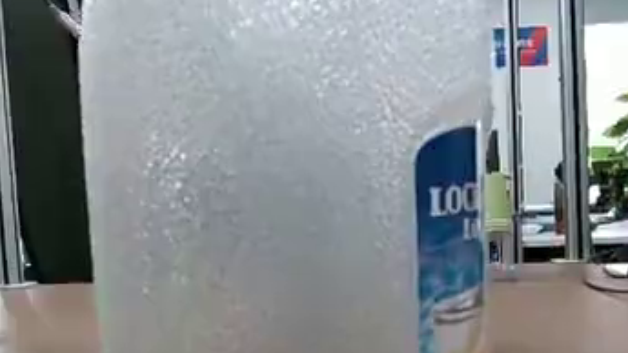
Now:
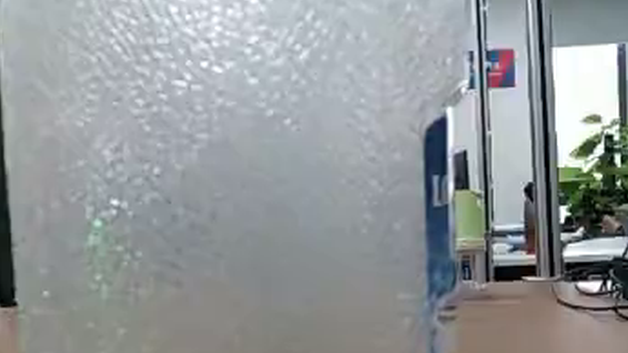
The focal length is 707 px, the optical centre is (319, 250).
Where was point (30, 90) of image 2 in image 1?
[111, 113]
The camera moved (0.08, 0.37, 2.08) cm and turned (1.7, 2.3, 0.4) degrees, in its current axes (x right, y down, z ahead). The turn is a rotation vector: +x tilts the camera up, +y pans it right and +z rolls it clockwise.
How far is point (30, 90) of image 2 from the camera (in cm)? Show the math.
Match in image 1: (111, 113)
Lens distortion: small
Without the rotation = (111, 113) rotated by (-1.7, -2.3, -0.4) degrees = (80, 135)
Disparity in x = 80 - 30 = 50 px
Pixels from centre = 80 - 319 = -239 px
Depth = (focal length · move right - pixels from centre · move ahead) / disparity = (707 · 0.08 - (-239) · 2.08) / 50 = (56.56 - (-497.12)) / 50 = 553.68 / 50 = 11.1 cm
